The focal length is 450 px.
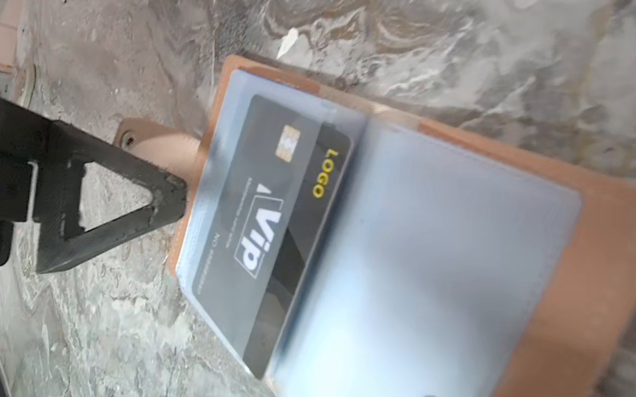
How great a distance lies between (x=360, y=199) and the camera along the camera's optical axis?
0.143 meters

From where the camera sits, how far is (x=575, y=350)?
106 millimetres

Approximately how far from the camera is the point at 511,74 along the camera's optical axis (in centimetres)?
13.0

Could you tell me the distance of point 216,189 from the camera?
0.621 feet

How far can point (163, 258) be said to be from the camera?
23.0cm

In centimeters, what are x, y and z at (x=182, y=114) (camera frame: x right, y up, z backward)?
(-7.4, 4.2, -22.8)

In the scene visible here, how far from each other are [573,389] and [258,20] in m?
0.159

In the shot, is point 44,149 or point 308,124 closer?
point 308,124

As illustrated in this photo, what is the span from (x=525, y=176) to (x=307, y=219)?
62 mm

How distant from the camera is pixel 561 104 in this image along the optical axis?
12.3 centimetres

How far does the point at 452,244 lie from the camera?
125mm

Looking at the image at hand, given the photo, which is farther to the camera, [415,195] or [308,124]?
[308,124]

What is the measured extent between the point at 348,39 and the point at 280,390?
4.66 inches

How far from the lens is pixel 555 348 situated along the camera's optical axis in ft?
0.354

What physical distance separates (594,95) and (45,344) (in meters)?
0.380

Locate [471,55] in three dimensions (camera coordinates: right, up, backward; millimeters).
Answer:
(41, 38, -136)

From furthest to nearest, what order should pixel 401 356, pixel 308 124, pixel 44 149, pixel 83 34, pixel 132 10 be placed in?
pixel 83 34, pixel 132 10, pixel 44 149, pixel 308 124, pixel 401 356

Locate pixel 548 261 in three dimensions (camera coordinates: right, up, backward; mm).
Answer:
(47, -12, -110)

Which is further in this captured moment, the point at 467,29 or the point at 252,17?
the point at 252,17

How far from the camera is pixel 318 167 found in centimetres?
14.9

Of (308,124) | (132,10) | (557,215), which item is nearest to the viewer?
(557,215)

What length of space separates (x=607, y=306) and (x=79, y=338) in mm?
298

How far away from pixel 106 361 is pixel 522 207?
248mm
